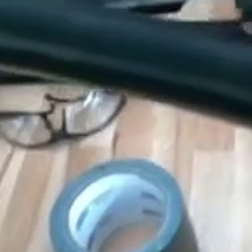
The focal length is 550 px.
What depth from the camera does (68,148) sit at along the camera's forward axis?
596 millimetres

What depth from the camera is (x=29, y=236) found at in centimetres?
53.4

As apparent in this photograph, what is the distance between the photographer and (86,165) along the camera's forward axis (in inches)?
22.62

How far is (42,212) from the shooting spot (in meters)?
0.548

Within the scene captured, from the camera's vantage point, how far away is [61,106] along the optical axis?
61.8cm

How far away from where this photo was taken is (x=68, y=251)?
1.385ft

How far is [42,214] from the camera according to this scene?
1.796ft

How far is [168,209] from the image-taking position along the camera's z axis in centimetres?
42.4

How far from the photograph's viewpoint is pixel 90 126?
1.975 ft
